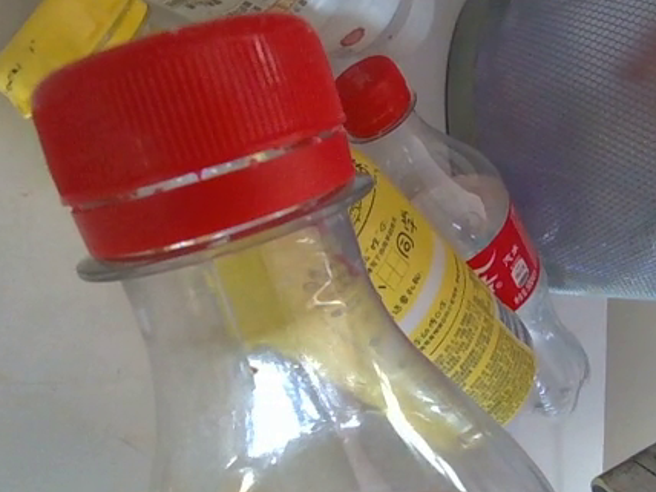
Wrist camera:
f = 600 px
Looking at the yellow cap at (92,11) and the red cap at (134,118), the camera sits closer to the red cap.
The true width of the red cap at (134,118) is 0.8 in.
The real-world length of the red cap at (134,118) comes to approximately 1.3 in.
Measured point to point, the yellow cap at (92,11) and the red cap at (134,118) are 3.8 in apart.
